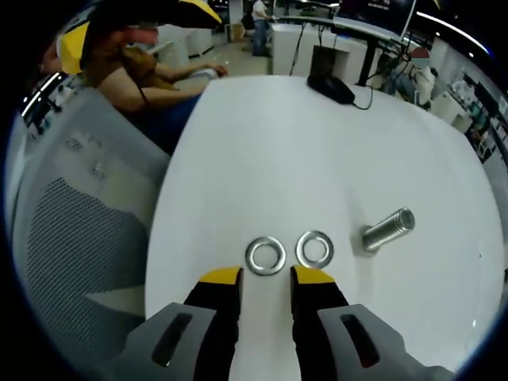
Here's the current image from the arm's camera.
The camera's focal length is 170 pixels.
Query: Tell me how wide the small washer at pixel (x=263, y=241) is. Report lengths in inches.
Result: 1.4
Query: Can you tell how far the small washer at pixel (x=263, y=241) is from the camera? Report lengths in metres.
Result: 0.149
